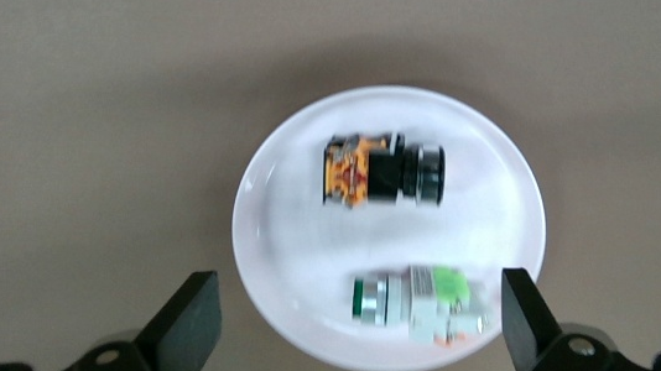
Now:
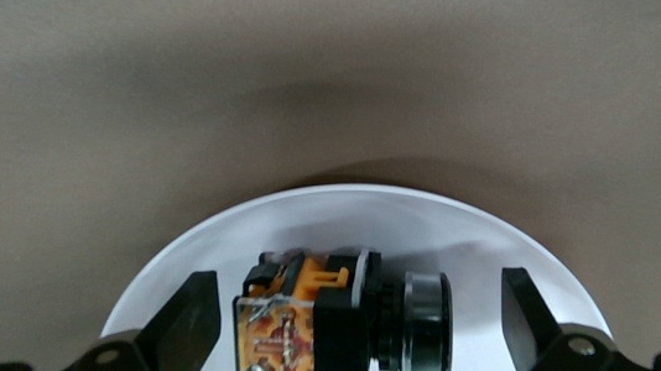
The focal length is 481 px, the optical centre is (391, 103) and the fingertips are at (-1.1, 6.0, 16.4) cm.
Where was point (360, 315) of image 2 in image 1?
[394, 160]
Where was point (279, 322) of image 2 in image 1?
[348, 163]
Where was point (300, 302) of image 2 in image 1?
[360, 152]
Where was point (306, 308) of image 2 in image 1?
[364, 155]
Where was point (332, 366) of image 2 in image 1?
[377, 189]
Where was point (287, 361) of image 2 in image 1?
[352, 187]
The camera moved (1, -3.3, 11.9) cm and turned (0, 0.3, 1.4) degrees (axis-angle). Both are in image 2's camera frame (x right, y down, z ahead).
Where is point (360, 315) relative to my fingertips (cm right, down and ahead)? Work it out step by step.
In image 1: (394, 160)
Lens distortion: small
With the camera's turn undone = (394, 160) rotated by (0, -0.3, -1.4) degrees = (393, 160)
Disparity in y = 160 - 315 = -155 px
Pixels from centre = 160 - 103 = 57 px
Depth = (focal length * move down - pixels from centre * move ahead) / disparity = (481 * (-3.3) - 57 * 11.9) / (-155) = (-1587.3 - 678.3) / (-155) = -2265.6 / (-155) = 14.6 cm
Right of the camera = (x - centre x) * depth / focal length = (360 - 391) * 14.6 / 481 = -0.9 cm
Down from the camera = (y - centre y) * depth / focal length = (315 - 103) * 14.6 / 481 = 6.4 cm
Offset = (right, down, depth) - fingertips = (-0.9, 6.4, 14.6) - (-1.1, 6.0, 16.4) = (0.2, 0.4, -1.8) cm
Between the fingers? yes
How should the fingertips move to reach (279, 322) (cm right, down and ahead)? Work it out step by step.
In image 1: (348, 163)
Lens distortion: small
With the camera's turn undone = (348, 163) rotated by (0, -0.3, -1.4) degrees = (347, 164)
Disparity in y = 164 - 322 = -158 px
Pixels from centre = 164 - 103 = 61 px
Depth = (focal length * move down - pixels from centre * move ahead) / disparity = (481 * (-3.3) - 61 * 11.9) / (-158) = (-1587.3 - 725.9) / (-158) = -2313.2 / (-158) = 14.6 cm
Right of the camera = (x - centre x) * depth / focal length = (279 - 391) * 14.6 / 481 = -3.4 cm
Down from the camera = (y - centre y) * depth / focal length = (322 - 103) * 14.6 / 481 = 6.6 cm
Offset = (right, down, depth) - fingertips = (-3.4, 6.6, 14.6) - (-1.1, 6.0, 16.4) = (-2.3, 0.6, -1.8) cm
Between the fingers? maybe
